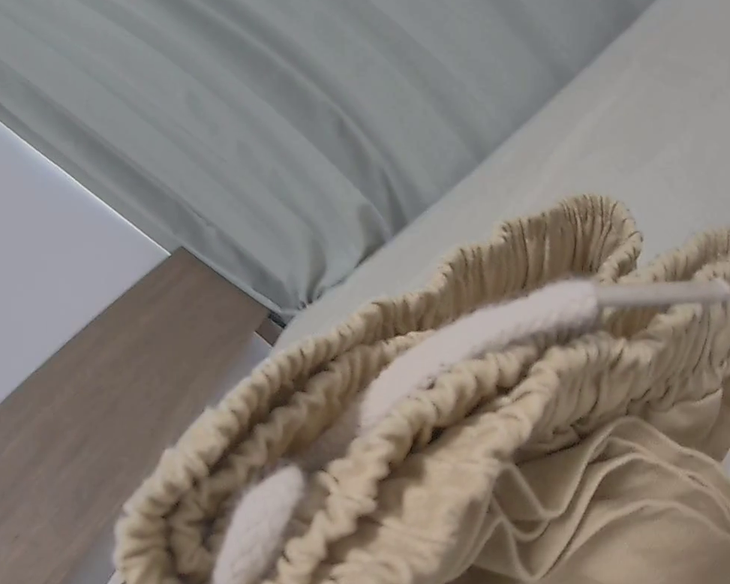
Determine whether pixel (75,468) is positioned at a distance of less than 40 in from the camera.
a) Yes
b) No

a

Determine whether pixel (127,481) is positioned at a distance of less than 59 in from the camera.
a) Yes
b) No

a

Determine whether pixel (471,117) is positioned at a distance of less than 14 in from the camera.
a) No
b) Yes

a

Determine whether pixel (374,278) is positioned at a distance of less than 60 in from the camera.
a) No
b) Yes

b

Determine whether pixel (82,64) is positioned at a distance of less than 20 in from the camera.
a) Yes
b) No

b

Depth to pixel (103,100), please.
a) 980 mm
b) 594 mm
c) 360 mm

a

